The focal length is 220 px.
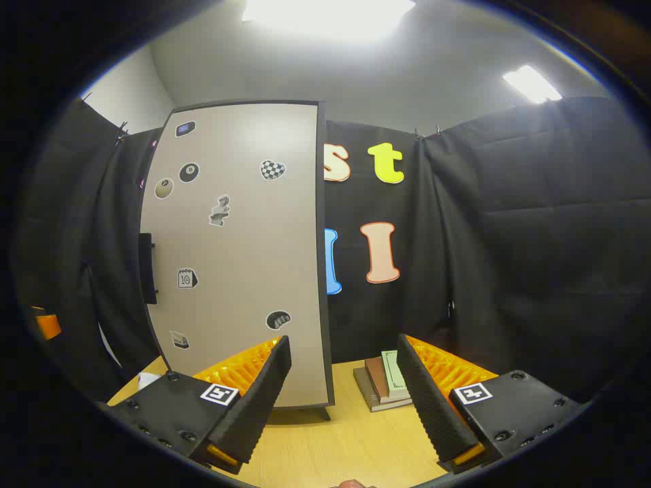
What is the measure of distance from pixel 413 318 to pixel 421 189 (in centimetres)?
68.9

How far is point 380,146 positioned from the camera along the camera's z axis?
1135 millimetres

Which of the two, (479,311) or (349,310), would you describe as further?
(349,310)

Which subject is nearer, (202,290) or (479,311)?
(202,290)

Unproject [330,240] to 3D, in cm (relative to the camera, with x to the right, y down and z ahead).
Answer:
(2.5, -2.1, 106.8)

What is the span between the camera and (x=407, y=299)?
921 millimetres

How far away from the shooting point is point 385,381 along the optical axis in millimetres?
559

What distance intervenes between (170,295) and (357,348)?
0.960 metres

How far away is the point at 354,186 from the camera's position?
44.50 inches

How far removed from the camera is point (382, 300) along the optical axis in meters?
1.037

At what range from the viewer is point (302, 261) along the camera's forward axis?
384 millimetres

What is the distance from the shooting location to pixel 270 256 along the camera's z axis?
0.375 m

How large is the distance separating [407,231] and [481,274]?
0.481 metres

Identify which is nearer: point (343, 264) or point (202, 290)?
point (202, 290)

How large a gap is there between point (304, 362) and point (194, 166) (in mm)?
503

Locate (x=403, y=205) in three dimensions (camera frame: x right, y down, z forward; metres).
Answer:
(0.422, -0.239, 1.099)

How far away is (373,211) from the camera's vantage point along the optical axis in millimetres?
1129
